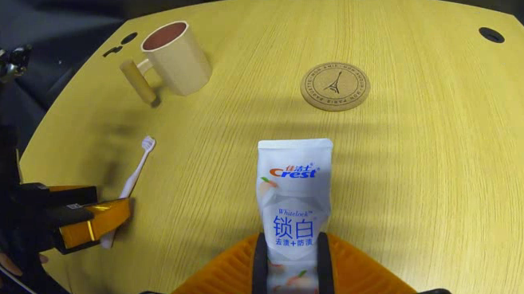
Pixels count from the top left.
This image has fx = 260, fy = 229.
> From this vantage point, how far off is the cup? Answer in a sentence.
It's about 29.1 cm away.
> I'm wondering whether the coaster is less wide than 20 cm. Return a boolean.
True
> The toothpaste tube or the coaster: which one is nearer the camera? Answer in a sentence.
It looks like the toothpaste tube is nearer.
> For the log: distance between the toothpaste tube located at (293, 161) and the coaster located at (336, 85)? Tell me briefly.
Straight line: 23.0 cm.
